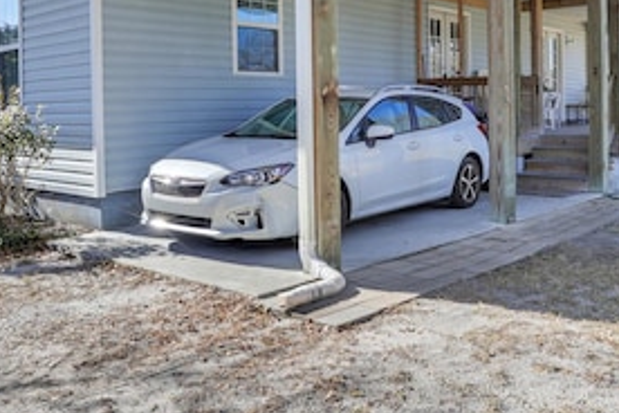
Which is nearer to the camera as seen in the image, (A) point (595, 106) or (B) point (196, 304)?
(B) point (196, 304)

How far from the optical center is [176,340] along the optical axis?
4290 millimetres

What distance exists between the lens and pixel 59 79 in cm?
781

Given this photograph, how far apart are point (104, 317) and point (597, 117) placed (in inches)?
269

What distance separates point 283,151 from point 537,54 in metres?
5.78

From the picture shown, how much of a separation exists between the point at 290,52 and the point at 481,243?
4.06 m

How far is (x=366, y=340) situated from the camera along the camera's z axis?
13.5 feet

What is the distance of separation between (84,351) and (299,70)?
2.30m

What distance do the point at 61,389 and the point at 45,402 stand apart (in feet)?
0.51

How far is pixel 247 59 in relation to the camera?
8519 mm

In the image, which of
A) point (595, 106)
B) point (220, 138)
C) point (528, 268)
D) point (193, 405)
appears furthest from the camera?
point (595, 106)

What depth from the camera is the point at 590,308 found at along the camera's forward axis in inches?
174

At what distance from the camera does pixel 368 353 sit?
12.7ft

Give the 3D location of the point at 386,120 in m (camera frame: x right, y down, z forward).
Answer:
(0.83, -0.92, 6.90)

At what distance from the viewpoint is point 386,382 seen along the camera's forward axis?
11.4ft

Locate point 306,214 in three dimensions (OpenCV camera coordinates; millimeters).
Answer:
(-3, 38, 5102)

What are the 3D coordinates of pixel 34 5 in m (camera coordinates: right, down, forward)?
(-3.20, -2.41, 8.15)

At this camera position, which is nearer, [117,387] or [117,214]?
[117,387]

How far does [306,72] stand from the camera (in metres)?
4.88

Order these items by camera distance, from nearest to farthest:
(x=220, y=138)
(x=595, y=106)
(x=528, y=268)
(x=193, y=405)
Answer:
1. (x=193, y=405)
2. (x=528, y=268)
3. (x=220, y=138)
4. (x=595, y=106)

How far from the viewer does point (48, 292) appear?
5.53 meters

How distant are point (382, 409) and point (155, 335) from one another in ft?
5.76

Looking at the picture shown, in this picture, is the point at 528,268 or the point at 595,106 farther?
the point at 595,106
